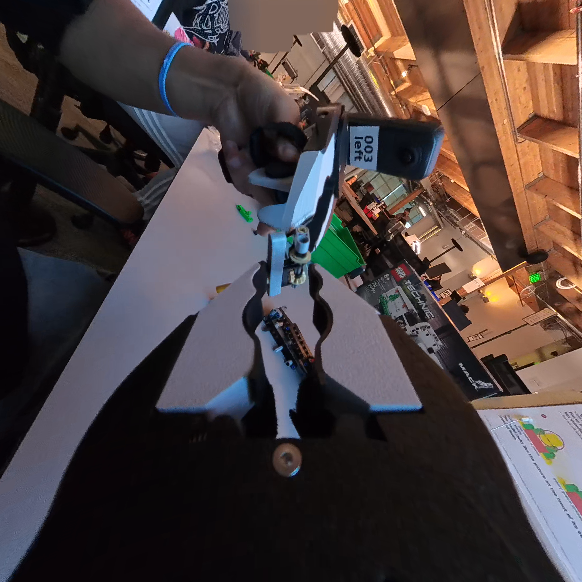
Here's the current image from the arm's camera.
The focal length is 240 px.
> What's the depth of the spot at pixel <79, 549> in this frame (centimeters)? Number only.
3.9
> Quick check: how far is the spot at pixel <68, 125> from the spot at pixel <99, 526> (centimeters)? Number only.
186.6
> Please compute the straight-line distance between the spot at pixel <460, 149> and the spot at pixel <127, 179>. I need it in centimeters. Number only.
502.5
> please estimate depth for the spot at pixel <460, 149>
I need it in centimeters. Number only.
410.0
> How far is the spot at pixel <175, 81> located from the spot at pixel <3, 530> (centimeters)? Number only.
34.2
> Is the gap between the camera and the spot at pixel <3, 530> smaller than 5 centimetres?
no
> Compare the depth of the spot at pixel <127, 179> and the spot at pixel <175, 81>. Which is farther?
spot at pixel <127, 179>
> How far from the camera would you say the spot at pixel <99, 526> is (centimeters)? Number only.
4.1
